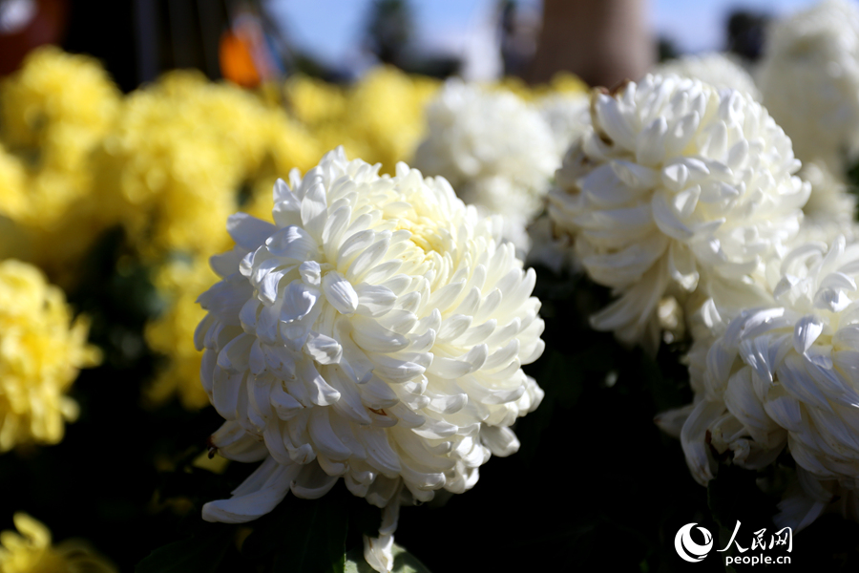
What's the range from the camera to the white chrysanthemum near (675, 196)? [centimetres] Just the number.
37.9
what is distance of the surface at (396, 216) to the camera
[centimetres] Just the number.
35.7
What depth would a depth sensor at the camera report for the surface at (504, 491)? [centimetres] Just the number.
42.6
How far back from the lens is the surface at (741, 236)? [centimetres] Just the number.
37.5
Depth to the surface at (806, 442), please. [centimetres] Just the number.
33.7
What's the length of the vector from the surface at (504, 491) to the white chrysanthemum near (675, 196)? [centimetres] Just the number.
17.5
